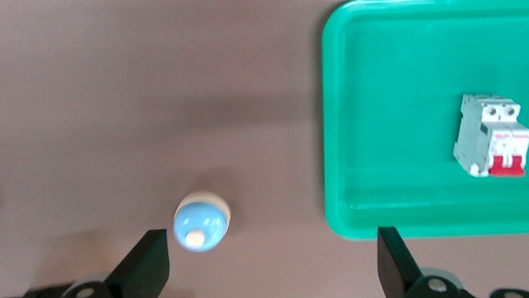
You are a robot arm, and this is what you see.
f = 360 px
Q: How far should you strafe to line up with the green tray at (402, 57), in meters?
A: Right 0.122 m
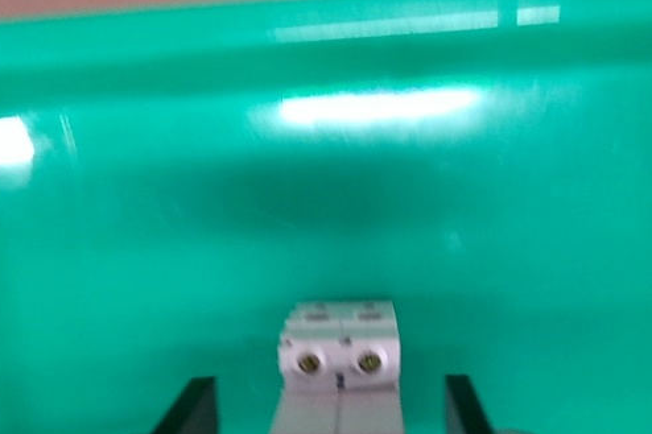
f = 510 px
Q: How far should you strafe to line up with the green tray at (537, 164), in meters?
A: Right 0.074 m
